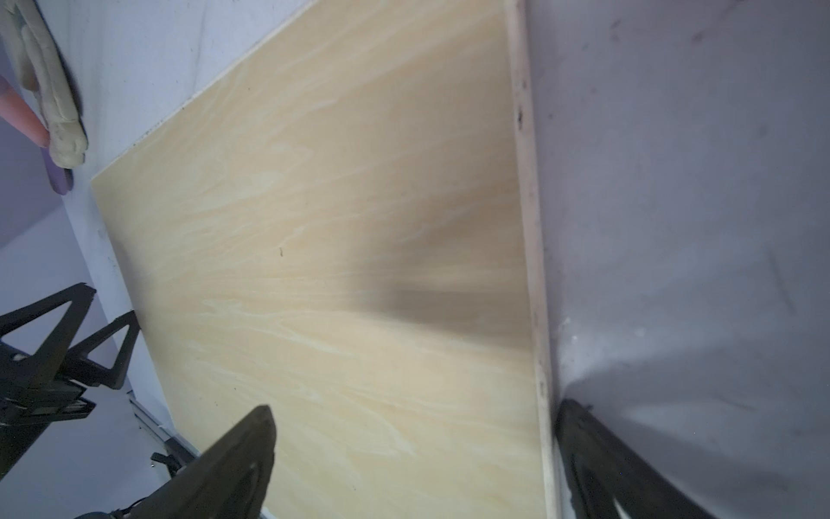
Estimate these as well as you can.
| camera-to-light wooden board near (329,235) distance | 12.7 cm |
